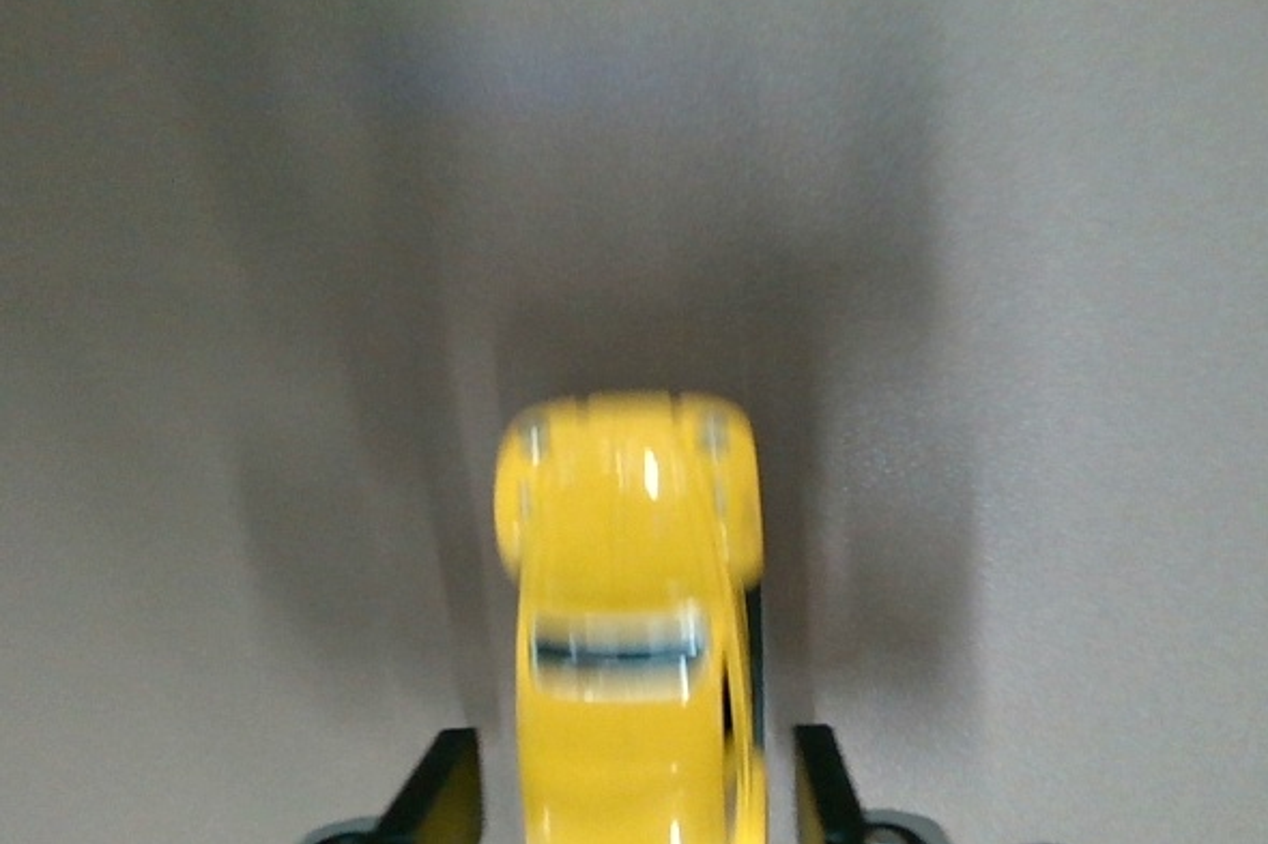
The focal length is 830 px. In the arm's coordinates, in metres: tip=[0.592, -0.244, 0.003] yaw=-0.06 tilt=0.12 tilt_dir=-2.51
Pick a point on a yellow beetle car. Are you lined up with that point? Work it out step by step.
Yellow beetle car: pixel (628, 490)
Going straight down, the gripper lands at: (638, 759)
Error right in the image: about 0.003 m
Error up in the image: about 0.059 m
Image right, in the arm's axes = (cos(yaw), sin(yaw)) = (cos(-0.06), sin(-0.06)) = (0.998, -0.060)
Image up, in the arm's axes = (-sin(yaw), cos(yaw)) = (0.060, 0.998)
Move = error right * image right + error up * image up = 0.003 * (0.998, -0.060) + 0.059 * (0.060, 0.998) = (0.007, 0.059) m
New position = tip + move = (0.592, -0.244) + (0.007, 0.059) = (0.599, -0.185) m
Distance to move = sqrt(0.007^2 + 0.059^2) = 0.059 m
Lined up (within 0.02 m)? 0.059 >= 0.02, so no
